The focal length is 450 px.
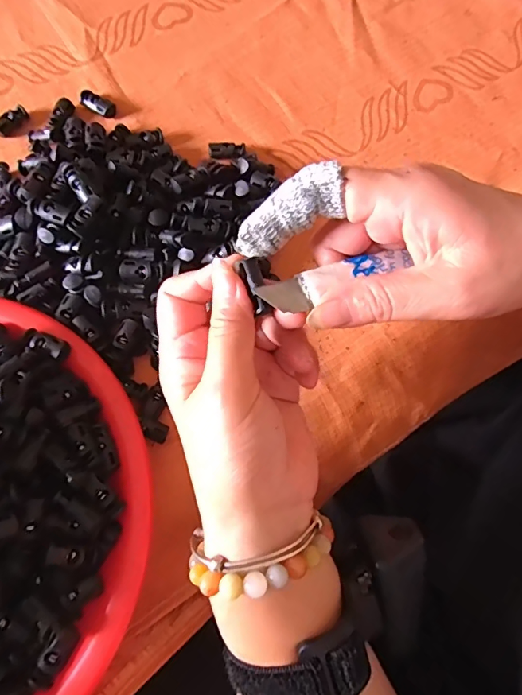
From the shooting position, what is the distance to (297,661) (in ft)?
0.655

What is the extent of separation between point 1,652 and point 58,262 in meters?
0.213

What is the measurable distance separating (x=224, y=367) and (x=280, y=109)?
26.0 cm

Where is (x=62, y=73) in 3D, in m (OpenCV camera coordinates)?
(-0.160, -0.221, 0.358)

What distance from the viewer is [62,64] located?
361 millimetres

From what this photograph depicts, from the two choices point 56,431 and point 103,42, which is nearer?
point 56,431

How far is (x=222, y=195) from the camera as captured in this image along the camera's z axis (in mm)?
303

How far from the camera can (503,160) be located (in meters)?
0.347

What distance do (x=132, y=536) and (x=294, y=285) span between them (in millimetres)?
159

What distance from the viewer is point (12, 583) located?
0.219 metres

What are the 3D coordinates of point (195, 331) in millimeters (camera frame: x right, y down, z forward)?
(-31, -8, 215)

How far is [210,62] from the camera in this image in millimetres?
366

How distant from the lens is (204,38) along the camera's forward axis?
372mm

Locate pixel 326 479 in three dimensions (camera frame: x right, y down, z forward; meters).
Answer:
(0.043, 0.087, 0.300)

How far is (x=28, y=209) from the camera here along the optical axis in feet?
0.941

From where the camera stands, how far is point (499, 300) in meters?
0.175

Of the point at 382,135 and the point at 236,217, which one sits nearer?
the point at 236,217

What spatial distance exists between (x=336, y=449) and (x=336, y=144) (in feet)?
0.752

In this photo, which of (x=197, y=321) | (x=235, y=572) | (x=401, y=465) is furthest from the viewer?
(x=401, y=465)

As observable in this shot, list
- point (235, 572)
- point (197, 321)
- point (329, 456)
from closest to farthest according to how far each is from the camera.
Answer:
point (235, 572), point (197, 321), point (329, 456)

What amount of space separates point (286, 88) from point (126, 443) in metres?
0.299

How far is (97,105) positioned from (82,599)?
1.099ft

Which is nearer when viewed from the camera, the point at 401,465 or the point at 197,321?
the point at 197,321
